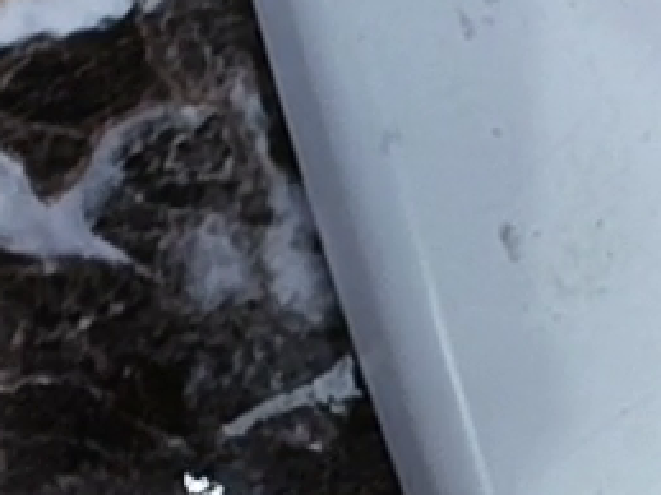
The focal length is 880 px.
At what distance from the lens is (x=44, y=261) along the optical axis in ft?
0.26

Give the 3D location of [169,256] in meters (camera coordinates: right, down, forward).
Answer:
(-0.016, 0.001, 0.084)

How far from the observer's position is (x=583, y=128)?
80 mm

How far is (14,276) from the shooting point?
0.08 meters

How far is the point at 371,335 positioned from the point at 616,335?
0.086ft

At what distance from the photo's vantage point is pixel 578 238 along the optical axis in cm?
8.2

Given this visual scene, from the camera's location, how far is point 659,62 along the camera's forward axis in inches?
3.26

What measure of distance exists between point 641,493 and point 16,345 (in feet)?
0.23

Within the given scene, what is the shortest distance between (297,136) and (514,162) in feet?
0.06

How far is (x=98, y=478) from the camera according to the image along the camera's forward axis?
0.277ft

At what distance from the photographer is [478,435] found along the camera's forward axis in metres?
0.08

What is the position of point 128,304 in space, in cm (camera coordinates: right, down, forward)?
(-2.0, 0.5, 8.3)

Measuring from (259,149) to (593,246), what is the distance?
1.35 inches

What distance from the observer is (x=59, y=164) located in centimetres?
7.8

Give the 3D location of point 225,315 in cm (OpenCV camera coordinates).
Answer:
(-1.1, 0.7, 8.8)

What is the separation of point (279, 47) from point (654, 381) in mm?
54

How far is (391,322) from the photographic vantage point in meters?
0.08
